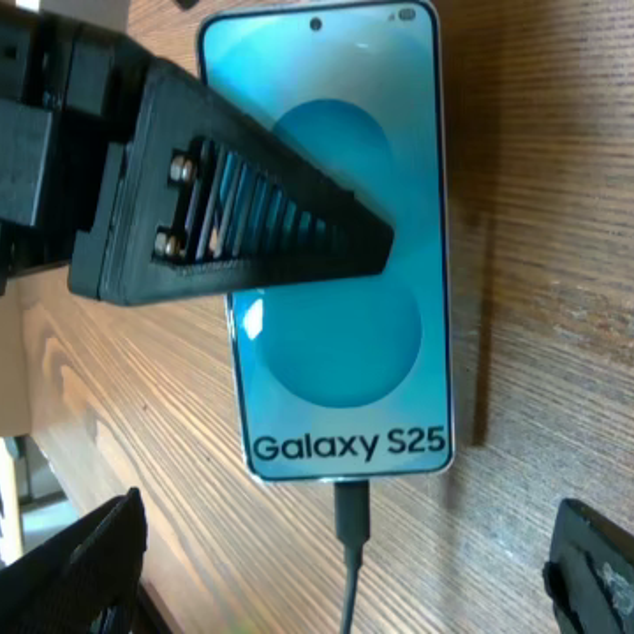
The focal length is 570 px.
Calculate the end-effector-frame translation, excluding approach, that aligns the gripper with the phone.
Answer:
Left: 0.6 cm, up: 6.8 cm.
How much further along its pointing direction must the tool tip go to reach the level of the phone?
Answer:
10.0 cm.
